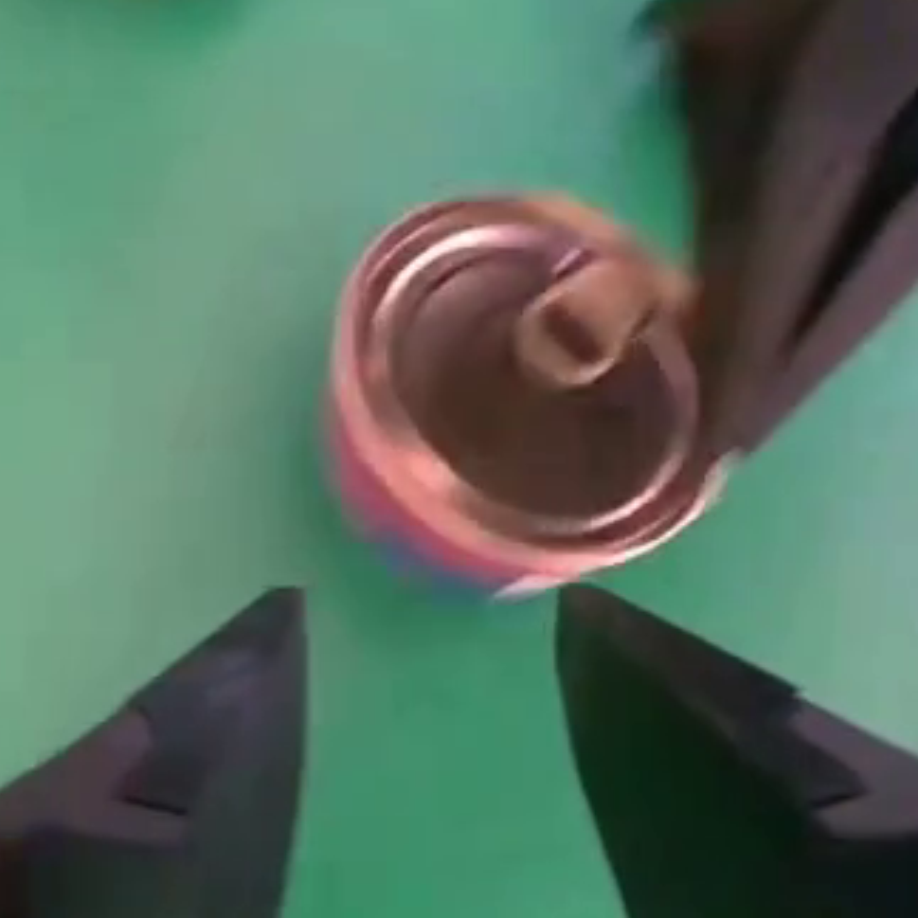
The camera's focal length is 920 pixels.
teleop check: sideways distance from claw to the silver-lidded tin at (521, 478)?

1.8 centimetres right

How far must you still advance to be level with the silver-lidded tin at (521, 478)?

about 5.5 centimetres

